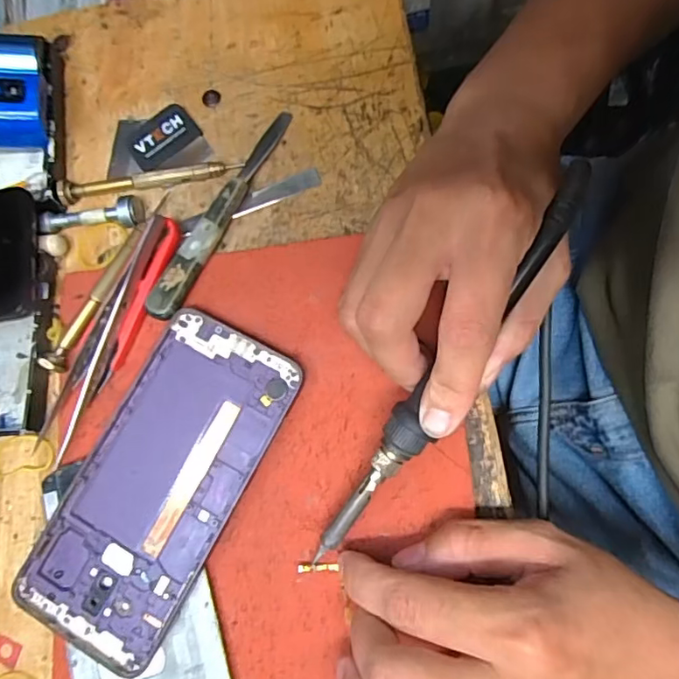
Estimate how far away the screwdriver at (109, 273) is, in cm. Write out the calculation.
Opposite edges: (171, 190), (43, 368)
Physical size across the line of sight ≈ 11.5 cm
Size in the image = √((171 − 43)² + (368 − 190)²) = 219 px
Focal length ≈ 550 px
Depth = focal length × physical size ÷ size in the image = 550 × 11.5 ÷ 219 = 28.9 cm
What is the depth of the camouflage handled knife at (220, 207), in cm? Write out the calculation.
Opposite edges: (285, 112), (154, 318)
Physical size across the line of sight ≈ 13.0 cm
Size in the image = √((285 − 154)² + (318 − 112)²) = 244 px
Depth = focal length × physical size ÷ size in the image = 550 × 13.0 ÷ 244 = 29.3 cm
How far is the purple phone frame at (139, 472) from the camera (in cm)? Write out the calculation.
Opposite edges: (251, 337), (72, 644)
Physical size across the line of sight ≈ 16.7 cm
Size in the image = √((251 − 72)² + (644 − 337)²) = 355 px
Depth = focal length × physical size ÷ size in the image = 550 × 16.7 ÷ 355 = 25.9 cm
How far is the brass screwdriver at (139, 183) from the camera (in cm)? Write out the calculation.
Opposite edges: (56, 192), (241, 169)
Physical size across the line of sight ≈ 10.3 cm
Size in the image = √((241 − 56)² + (192 − 169)²) = 186 px
Depth = focal length × physical size ÷ size in the image = 550 × 10.3 ÷ 186 = 30.5 cm
